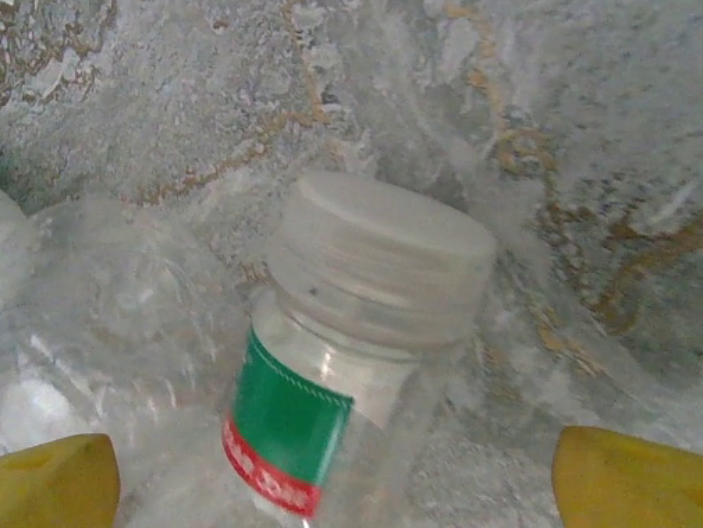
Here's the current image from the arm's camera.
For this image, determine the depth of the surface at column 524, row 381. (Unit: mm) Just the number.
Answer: 123
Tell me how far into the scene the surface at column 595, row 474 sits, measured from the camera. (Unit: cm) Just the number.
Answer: 8.3
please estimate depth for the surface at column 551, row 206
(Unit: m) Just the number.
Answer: 0.109
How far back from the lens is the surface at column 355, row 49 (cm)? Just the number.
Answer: 11.6
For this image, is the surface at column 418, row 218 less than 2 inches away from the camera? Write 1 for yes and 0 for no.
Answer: 0
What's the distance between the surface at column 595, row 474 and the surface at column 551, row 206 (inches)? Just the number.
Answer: 2.0
